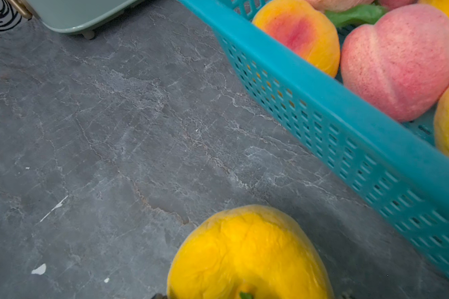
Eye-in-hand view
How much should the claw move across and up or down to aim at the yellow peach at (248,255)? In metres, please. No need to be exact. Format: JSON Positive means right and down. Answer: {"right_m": 0.00, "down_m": -0.01}
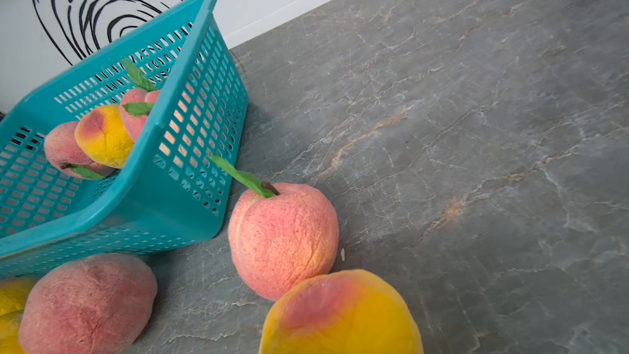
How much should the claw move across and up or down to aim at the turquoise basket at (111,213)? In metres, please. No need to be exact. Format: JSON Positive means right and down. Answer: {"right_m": -0.14, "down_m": -0.01}
